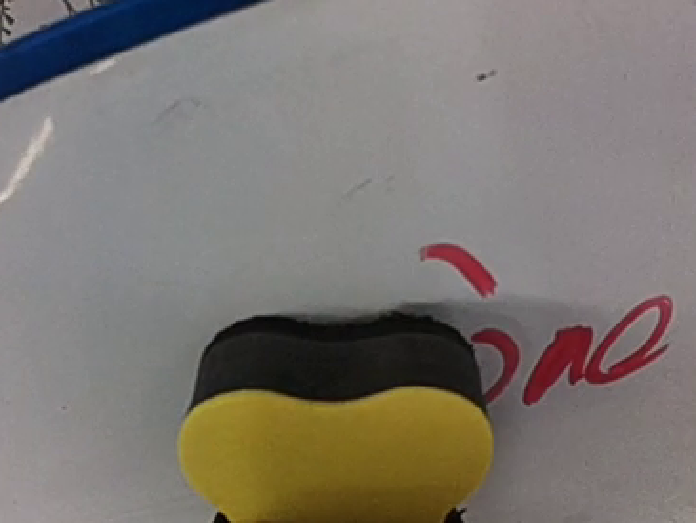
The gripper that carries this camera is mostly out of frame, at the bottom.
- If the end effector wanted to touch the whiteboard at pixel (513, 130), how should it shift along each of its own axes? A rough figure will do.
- 1 inch to the right, 2 inches up and 0 inches forward
